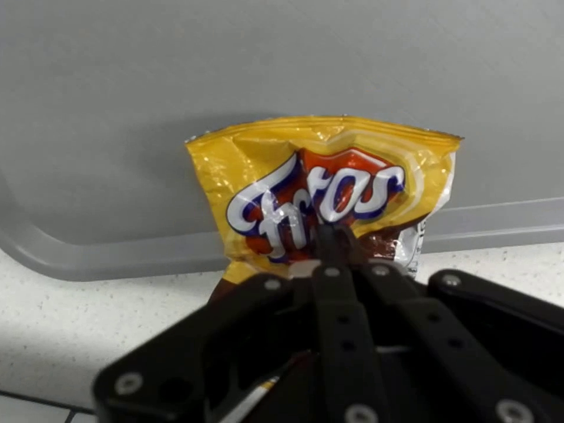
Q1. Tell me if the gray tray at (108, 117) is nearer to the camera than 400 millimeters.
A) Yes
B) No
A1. A) Yes

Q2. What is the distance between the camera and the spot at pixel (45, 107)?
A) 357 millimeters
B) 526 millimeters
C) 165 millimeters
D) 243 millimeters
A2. D) 243 millimeters

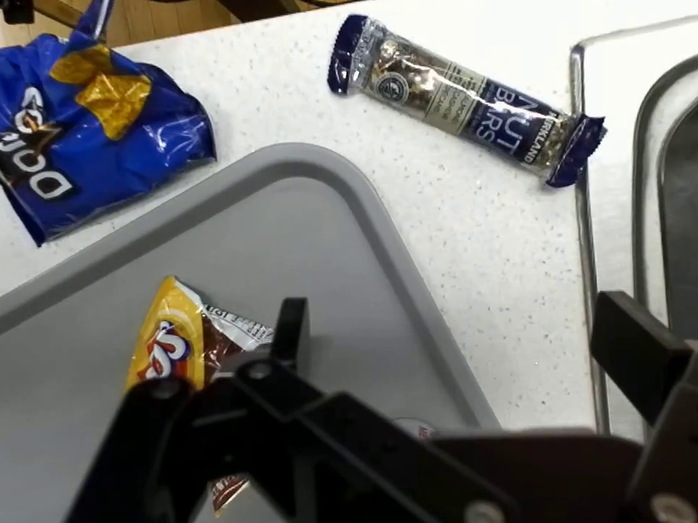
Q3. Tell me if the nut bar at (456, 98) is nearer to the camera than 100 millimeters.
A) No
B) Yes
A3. A) No

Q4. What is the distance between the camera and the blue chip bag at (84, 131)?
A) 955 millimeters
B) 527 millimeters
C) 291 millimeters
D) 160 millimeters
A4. C) 291 millimeters

